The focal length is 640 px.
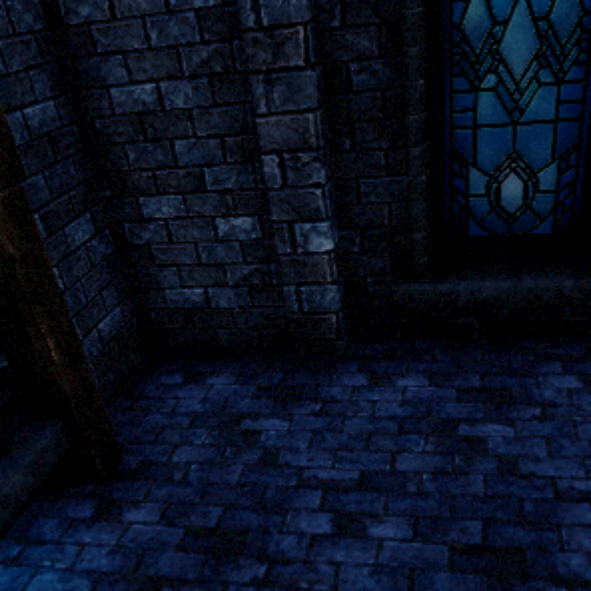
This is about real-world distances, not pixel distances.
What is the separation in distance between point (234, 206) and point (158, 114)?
785 millimetres

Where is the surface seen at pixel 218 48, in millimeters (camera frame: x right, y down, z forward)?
(-480, -1527, 4427)

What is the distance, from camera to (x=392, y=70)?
442 cm

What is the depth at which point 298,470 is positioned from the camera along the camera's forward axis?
3.91 metres

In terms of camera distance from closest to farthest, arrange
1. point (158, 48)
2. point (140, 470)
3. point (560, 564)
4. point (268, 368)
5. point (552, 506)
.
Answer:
point (560, 564)
point (552, 506)
point (140, 470)
point (158, 48)
point (268, 368)

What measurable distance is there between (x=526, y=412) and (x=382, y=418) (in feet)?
3.13

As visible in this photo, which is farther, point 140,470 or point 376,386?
point 376,386

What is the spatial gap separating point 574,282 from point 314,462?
2.26 m

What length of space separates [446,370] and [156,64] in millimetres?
2900

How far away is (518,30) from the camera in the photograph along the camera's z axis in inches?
172

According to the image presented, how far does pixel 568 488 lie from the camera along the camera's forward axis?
3439mm

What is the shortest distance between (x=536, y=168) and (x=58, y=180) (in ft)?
10.8

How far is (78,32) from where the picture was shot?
4.60m

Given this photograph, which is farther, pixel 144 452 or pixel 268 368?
pixel 268 368

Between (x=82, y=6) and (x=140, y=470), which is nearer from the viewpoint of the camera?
(x=140, y=470)

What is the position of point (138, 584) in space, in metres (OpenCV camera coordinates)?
(-0.84, 1.55, 3.24)

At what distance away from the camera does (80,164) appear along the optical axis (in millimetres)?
4799

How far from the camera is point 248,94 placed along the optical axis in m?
4.50

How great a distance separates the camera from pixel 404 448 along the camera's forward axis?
3.96m

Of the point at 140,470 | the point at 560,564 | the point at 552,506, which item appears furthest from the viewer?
the point at 140,470

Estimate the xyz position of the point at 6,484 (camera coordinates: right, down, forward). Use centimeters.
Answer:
(-149, 99, 325)

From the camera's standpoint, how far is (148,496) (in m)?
3.88

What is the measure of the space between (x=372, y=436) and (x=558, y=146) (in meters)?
2.39
